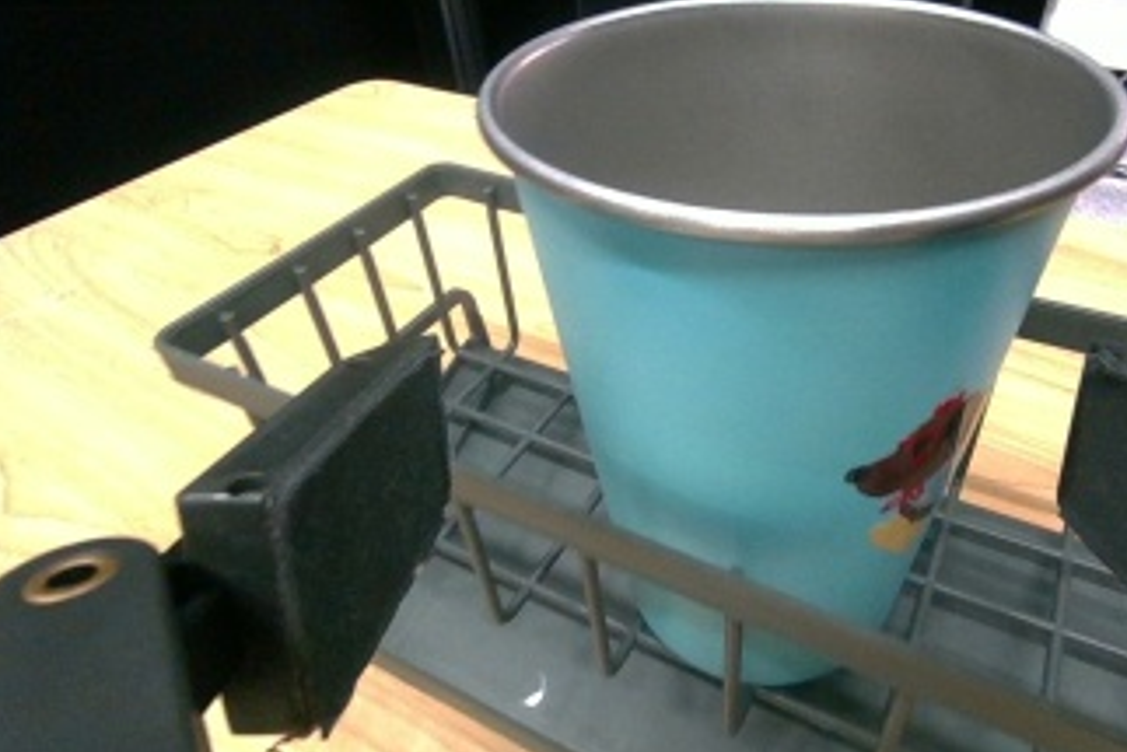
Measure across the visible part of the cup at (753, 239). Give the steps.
Actual span ≈ 7.8 cm
Opposite edges: (482, 103), (1000, 364)
Span in pixels = √((1000 − 482)² + (364 − 103)²) = 580 px
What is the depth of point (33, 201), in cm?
94.8
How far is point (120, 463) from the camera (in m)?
0.27
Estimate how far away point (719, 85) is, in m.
0.14
